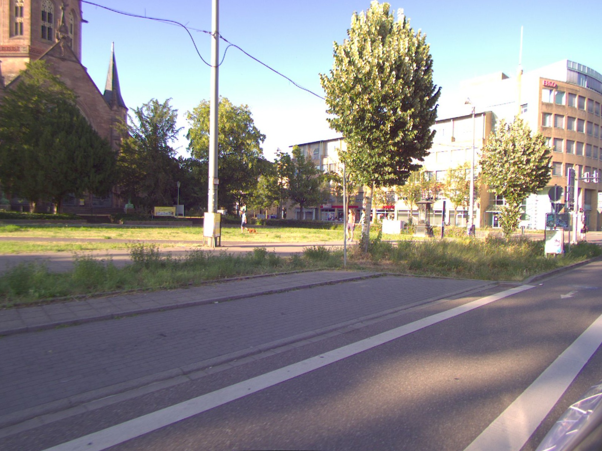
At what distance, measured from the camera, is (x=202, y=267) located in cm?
872

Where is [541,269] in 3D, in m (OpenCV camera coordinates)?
(7.20, 1.26, 11.61)

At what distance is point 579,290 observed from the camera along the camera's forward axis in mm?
8675

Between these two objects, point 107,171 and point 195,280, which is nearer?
point 195,280

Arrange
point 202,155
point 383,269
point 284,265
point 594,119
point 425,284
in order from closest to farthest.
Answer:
1. point 425,284
2. point 284,265
3. point 383,269
4. point 202,155
5. point 594,119

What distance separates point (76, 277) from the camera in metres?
6.82

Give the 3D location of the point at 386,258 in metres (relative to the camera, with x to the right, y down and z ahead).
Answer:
(2.75, 1.01, 12.28)

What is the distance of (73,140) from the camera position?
33.5 metres

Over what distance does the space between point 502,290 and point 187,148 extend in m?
35.6

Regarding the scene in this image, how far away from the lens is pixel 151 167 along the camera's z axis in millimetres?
41519

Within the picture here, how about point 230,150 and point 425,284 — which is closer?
point 425,284

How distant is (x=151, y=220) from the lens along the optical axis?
3981 centimetres

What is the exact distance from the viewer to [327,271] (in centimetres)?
945

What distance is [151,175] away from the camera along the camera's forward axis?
41433 mm

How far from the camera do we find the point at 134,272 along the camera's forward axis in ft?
26.2

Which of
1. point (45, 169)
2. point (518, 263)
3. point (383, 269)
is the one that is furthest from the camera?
point (45, 169)

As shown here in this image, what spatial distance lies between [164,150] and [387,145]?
3652cm

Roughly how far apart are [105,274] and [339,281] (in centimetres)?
487

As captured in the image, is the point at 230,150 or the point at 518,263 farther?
the point at 230,150

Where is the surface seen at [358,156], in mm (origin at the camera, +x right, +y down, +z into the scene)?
(2021, -2350, 13346)

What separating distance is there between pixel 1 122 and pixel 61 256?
32.0 meters

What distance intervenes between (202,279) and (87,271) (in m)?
2.19

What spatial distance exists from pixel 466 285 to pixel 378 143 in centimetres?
469
